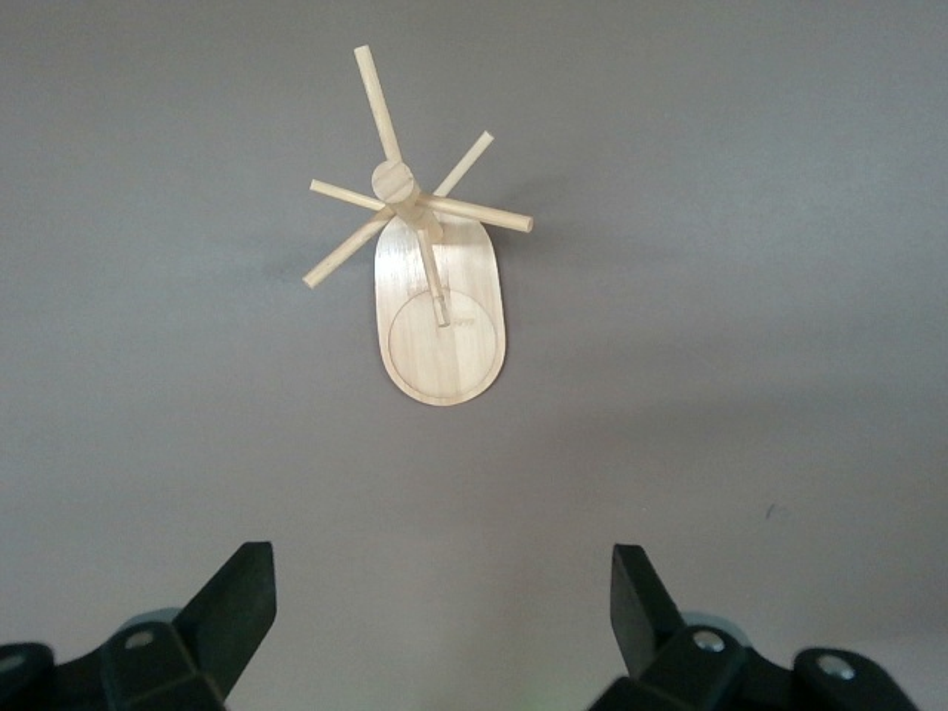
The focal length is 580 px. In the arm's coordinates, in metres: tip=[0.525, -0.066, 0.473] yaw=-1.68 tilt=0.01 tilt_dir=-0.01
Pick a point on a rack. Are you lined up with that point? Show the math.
Rack: pixel (431, 259)
Going straight down, the gripper lands at: (470, 386)
Gap right in the image: about -0.026 m
Gap up in the image: about 0.122 m
Image right, in the arm's axes = (cos(yaw), sin(yaw)) = (cos(-1.68), sin(-1.68)) = (-0.109, -0.994)
Image up, in the arm's axes = (-sin(yaw), cos(yaw)) = (0.994, -0.109)
Move = gap right * image right + gap up * image up = -0.026 * (-0.109, -0.994) + 0.122 * (0.994, -0.109) = (0.124, 0.013) m
Goal = tip + move = (0.525, -0.066) + (0.124, 0.013) = (0.649, -0.053) m
Distance to move = sqrt(0.124^2 + 0.013^2) = 0.125 m
Lined up (within 0.02 m)? 0.125 >= 0.02, so no
